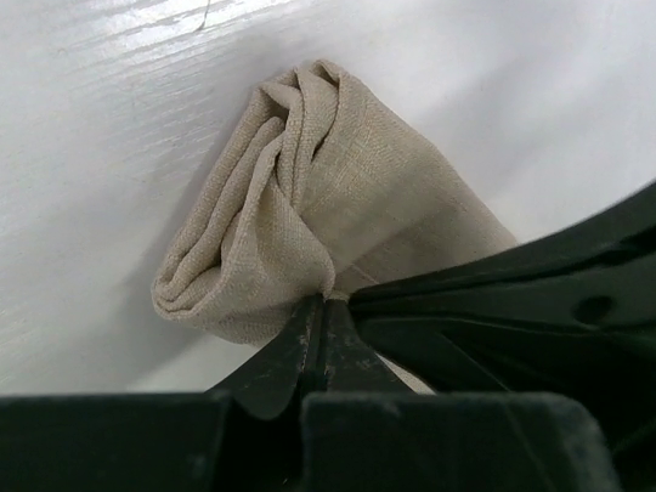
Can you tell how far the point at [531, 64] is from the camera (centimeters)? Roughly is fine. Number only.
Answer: 21
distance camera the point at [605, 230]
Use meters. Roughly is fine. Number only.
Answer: 0.11
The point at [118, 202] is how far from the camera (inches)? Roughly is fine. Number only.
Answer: 5
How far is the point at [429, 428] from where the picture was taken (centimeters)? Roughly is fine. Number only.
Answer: 3
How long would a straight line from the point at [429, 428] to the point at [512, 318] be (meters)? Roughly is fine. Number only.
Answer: 0.09
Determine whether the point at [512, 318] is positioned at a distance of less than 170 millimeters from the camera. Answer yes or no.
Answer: yes
